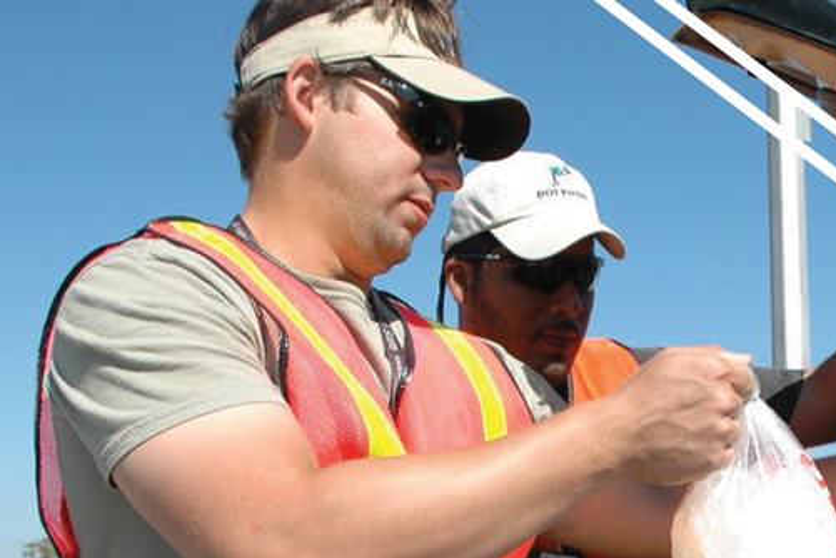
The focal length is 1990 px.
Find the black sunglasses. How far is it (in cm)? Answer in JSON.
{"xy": [548, 271], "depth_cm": 276.0}
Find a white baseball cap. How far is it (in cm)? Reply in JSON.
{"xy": [529, 207], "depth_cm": 277.3}
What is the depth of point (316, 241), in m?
2.115
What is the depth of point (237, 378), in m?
1.868
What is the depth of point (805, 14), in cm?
186.4
